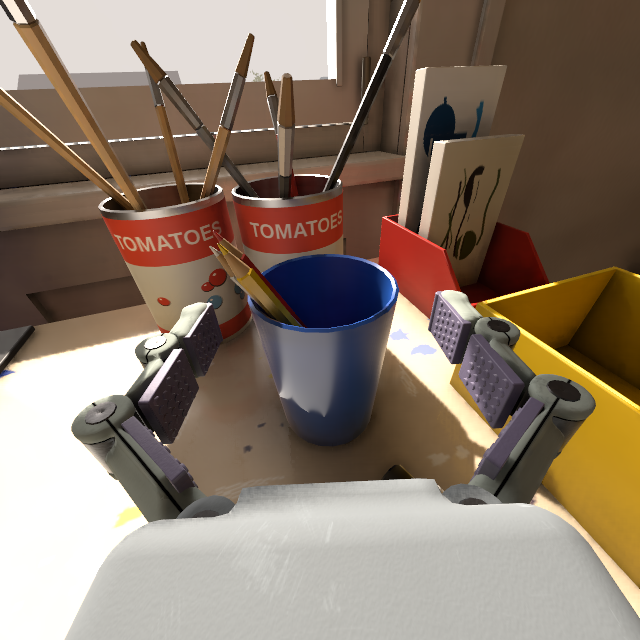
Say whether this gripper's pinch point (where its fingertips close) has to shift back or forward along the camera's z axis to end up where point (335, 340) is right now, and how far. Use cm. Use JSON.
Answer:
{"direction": "back", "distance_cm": 1.8}

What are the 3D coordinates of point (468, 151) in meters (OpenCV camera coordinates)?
(0.127, -0.144, 0.238)

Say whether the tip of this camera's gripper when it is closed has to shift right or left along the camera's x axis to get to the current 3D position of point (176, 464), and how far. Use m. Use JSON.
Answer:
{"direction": "left", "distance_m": 0.037}

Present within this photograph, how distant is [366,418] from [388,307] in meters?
0.09

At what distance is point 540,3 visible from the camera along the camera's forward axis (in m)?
0.45

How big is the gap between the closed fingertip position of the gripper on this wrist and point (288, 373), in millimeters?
36

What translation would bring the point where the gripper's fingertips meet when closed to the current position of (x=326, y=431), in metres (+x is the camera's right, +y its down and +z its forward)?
(0.002, 0.072, 0.034)

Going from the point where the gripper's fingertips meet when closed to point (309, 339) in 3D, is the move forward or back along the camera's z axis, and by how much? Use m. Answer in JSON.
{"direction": "back", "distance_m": 0.019}

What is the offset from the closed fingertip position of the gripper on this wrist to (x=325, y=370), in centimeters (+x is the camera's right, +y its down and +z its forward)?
(0.0, 2.7, -0.5)

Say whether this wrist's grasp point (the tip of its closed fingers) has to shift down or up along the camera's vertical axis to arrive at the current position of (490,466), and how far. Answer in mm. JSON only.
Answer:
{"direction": "down", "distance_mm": 37}

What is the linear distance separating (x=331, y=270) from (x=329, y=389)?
7.9 centimetres

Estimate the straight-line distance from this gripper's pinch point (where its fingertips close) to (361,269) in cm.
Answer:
5.1

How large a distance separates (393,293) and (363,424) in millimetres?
96

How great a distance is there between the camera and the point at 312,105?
474 mm

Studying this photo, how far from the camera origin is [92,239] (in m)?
0.43

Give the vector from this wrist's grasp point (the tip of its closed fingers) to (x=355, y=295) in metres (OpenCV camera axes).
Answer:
(0.021, -0.014, 0.046)

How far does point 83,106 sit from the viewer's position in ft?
0.45

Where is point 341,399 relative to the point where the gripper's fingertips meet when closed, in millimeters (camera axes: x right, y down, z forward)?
(10, 46, 12)

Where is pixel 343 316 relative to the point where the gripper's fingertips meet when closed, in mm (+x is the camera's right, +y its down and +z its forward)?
(15, 0, 61)

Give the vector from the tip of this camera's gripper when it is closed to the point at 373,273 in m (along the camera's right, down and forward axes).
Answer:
(0.030, -0.026, 0.028)
